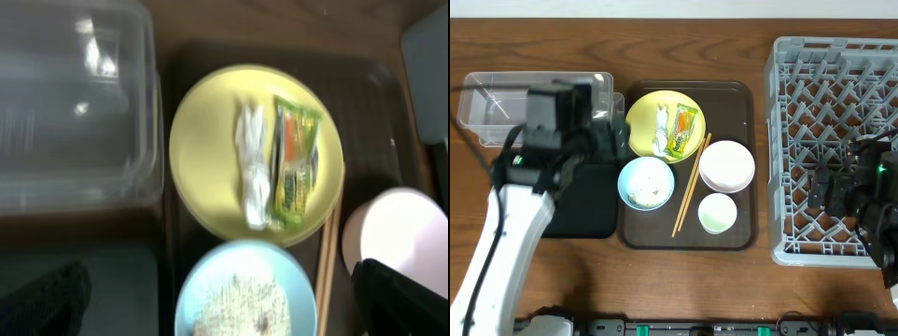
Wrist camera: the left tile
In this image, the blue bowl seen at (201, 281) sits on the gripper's left.
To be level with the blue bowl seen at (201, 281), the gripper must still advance 13 centimeters.
